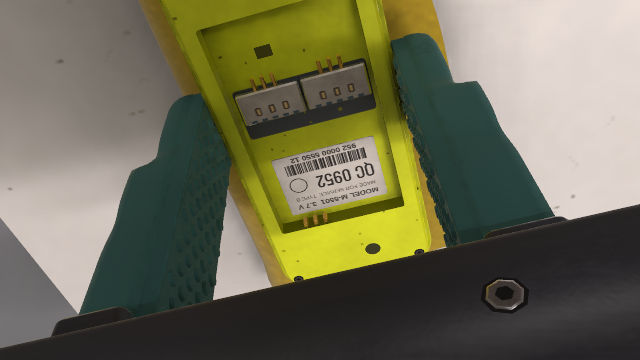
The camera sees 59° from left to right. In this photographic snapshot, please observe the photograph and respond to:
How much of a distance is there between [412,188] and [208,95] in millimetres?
62

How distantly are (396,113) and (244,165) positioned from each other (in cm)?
4.3

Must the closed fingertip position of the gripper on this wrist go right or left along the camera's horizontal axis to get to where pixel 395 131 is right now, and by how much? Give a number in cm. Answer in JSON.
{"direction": "right", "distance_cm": 2.3}

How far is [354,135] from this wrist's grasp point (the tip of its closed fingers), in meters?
0.016

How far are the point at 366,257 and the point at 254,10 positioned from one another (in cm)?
8.4

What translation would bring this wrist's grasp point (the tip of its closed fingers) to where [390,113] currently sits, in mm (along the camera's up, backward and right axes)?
(-5, 6, 21)

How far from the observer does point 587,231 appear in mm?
63

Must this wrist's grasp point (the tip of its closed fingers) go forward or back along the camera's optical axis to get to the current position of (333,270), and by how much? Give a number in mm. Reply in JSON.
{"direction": "forward", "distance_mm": 28}

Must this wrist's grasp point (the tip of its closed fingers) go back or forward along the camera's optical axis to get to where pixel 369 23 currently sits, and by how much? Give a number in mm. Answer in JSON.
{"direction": "back", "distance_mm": 21}

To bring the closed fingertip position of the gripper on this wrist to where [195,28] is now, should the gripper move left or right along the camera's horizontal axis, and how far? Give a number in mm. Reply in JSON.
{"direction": "left", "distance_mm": 25}

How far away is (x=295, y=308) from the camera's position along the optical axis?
65 millimetres

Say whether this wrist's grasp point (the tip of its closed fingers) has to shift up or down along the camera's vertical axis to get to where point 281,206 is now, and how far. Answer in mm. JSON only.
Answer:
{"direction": "down", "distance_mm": 29}

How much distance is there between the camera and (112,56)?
16.7 cm

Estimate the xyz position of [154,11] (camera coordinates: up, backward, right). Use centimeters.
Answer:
(4.2, -14.3, -4.1)

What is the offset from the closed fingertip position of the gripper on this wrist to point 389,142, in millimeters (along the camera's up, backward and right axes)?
(-11, -5, 23)

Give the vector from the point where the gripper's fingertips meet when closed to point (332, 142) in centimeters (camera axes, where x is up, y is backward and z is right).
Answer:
(-1.1, -0.4, 0.7)

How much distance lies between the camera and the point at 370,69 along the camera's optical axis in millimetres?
142

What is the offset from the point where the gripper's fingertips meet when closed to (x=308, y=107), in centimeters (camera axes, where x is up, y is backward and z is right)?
(-0.3, 0.3, 0.1)

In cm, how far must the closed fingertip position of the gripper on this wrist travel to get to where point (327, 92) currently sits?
0.9

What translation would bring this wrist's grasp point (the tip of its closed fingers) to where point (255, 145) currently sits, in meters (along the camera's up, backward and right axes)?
(-0.012, -0.004, -0.014)
